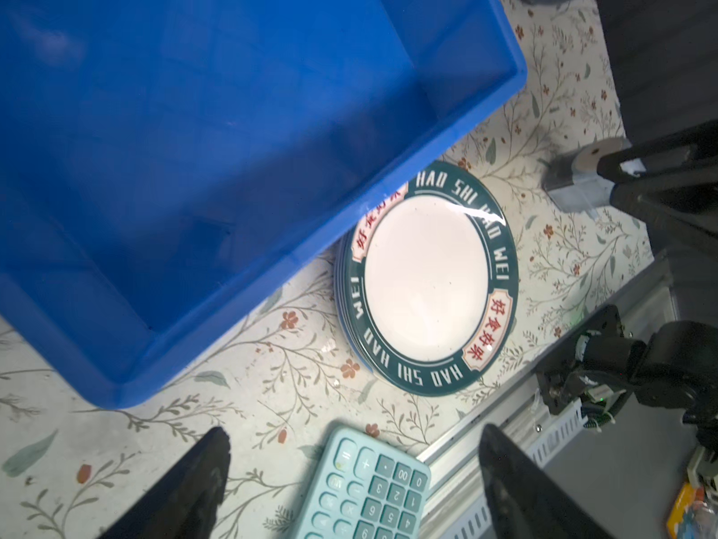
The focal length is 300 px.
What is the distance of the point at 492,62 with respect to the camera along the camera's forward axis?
271 millimetres

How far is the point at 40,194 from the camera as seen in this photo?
0.611ft

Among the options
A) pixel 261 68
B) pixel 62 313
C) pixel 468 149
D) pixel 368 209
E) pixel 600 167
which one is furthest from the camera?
pixel 468 149

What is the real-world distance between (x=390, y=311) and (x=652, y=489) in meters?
0.615

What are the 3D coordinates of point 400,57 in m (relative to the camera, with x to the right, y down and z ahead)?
(0.043, -0.208, 0.318)

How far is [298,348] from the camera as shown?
267 millimetres

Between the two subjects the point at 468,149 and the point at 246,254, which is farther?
the point at 468,149

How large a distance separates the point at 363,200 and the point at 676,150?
0.266 m

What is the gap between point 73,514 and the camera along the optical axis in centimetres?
19.5

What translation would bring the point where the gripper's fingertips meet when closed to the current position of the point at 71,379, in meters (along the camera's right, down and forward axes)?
(-0.118, -0.008, 0.030)

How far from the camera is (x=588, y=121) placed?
47.1cm

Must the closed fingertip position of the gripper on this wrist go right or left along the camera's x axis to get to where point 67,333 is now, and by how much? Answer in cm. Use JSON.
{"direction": "left", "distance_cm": 12.1}

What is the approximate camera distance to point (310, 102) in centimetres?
26.9

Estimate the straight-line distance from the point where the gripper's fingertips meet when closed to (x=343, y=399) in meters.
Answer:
0.201

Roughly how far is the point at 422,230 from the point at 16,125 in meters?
0.306

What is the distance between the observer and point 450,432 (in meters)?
0.340

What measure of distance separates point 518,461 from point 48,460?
276 millimetres

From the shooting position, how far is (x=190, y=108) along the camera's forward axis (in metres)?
0.224

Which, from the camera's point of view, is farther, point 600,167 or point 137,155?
point 600,167

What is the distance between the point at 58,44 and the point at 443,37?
0.983 ft

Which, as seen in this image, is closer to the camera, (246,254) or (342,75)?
(246,254)

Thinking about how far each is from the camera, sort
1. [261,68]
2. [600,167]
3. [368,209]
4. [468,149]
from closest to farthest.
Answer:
[368,209]
[261,68]
[600,167]
[468,149]

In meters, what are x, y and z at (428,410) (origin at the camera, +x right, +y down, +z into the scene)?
(0.074, 0.141, 0.327)

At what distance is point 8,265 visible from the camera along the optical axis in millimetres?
120

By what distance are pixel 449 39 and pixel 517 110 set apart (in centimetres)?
17.1

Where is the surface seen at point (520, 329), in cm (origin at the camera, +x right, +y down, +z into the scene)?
(20.6, 7.1, 39.2)

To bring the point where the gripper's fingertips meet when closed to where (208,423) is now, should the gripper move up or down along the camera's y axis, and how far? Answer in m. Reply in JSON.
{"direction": "down", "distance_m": 0.061}
